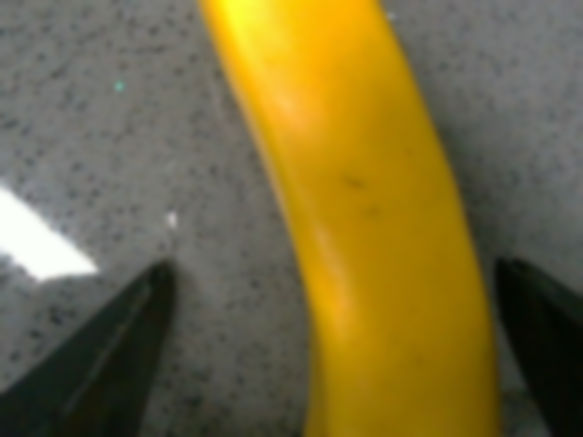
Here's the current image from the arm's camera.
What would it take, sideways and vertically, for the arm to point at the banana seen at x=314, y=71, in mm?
It needs 2mm to the left and 46mm up.
